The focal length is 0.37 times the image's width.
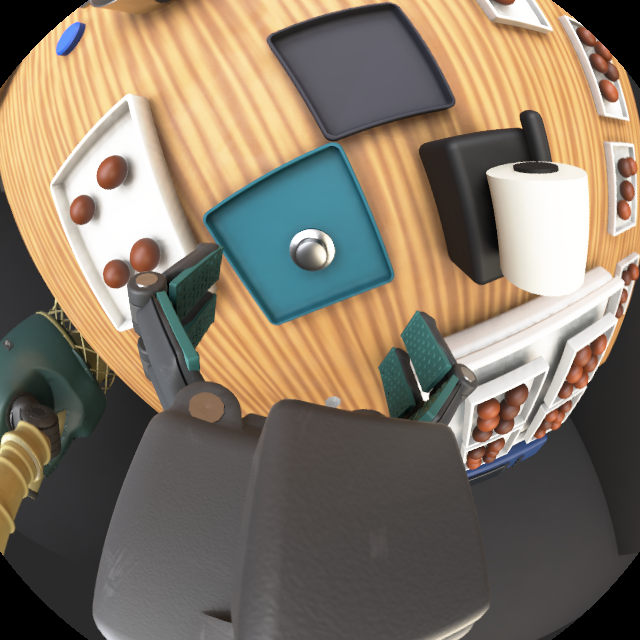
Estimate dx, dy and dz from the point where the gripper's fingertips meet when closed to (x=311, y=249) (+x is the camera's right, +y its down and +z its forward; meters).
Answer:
(-0.004, -0.067, 0.092)

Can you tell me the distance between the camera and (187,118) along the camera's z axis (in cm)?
16.1

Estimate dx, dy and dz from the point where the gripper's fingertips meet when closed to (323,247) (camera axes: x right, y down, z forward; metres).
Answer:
(0.008, -0.069, 0.094)

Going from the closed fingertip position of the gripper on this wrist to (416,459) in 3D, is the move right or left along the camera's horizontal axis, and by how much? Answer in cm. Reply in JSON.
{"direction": "right", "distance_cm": 1.8}

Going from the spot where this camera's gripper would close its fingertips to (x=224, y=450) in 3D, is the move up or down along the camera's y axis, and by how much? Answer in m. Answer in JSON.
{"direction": "down", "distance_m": 0.028}

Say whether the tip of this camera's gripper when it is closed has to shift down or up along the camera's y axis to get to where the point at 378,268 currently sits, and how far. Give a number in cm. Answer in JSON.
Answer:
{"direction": "up", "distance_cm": 5.5}

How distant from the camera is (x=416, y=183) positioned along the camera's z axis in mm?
205

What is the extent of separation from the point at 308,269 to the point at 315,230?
45mm

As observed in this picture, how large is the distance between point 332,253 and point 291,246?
0.145ft

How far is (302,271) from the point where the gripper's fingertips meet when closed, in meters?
0.14

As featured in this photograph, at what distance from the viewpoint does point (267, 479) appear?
0.066 ft

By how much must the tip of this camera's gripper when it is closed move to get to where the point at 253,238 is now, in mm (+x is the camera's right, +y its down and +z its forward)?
(-68, -86, 107)

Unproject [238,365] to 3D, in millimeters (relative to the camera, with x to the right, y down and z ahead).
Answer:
(-132, 74, 365)

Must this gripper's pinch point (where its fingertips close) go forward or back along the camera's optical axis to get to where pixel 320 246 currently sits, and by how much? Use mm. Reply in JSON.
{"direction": "forward", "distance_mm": 90}

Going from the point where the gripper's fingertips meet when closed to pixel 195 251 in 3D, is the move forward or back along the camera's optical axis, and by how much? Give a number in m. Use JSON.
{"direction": "back", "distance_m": 0.037}

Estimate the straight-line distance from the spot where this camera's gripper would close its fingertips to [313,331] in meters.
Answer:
0.18

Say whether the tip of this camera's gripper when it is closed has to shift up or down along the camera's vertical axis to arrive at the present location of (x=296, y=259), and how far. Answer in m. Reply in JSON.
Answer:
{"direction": "up", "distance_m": 0.062}

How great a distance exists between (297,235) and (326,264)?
0.147ft

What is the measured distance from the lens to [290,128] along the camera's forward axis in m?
0.18

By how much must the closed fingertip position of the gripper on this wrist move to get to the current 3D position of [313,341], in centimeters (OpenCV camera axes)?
(-0.4, 3.3, 19.4)
